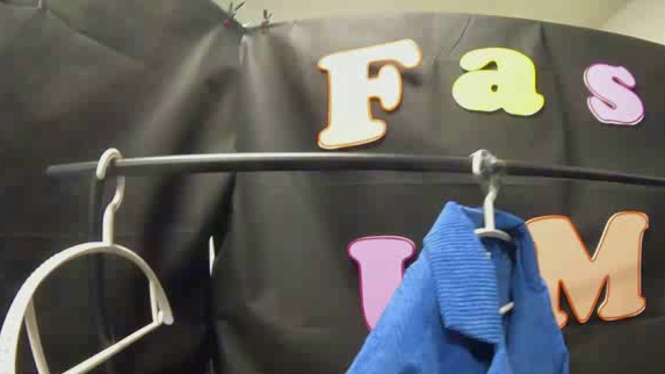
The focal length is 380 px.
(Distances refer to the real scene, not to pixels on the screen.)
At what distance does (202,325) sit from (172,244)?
222 millimetres

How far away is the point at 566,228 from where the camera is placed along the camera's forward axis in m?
0.676

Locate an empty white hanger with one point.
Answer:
(70,325)

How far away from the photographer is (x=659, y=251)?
604mm

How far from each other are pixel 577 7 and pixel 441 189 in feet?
6.282

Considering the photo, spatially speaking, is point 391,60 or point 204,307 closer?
point 204,307

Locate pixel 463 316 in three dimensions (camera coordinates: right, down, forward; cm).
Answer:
(7.8, 9.0, 20.3)

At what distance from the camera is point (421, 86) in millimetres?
863

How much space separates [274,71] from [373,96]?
11.84 inches

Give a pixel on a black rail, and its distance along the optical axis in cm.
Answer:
[348, 163], 32.5 cm

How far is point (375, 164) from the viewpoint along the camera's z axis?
33.0 centimetres

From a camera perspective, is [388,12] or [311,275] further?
[388,12]

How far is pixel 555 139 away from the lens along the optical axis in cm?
75.3

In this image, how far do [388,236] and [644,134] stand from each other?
0.733 m

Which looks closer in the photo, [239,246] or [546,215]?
[546,215]

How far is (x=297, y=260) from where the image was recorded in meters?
0.809

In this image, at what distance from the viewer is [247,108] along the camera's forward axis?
0.943 metres

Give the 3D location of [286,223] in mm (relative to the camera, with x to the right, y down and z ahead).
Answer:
(-107, 91, 837)

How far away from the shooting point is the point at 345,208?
2.714 feet
